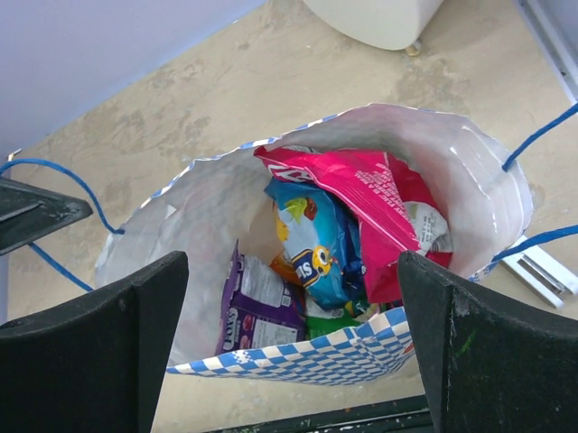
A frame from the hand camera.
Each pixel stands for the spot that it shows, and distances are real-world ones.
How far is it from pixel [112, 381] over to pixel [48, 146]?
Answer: 968 mm.
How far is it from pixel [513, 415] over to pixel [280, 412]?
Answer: 487 mm.
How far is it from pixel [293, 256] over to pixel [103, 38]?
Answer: 598 mm.
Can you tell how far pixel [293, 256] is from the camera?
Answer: 419 mm.
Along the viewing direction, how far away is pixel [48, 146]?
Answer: 852 mm.
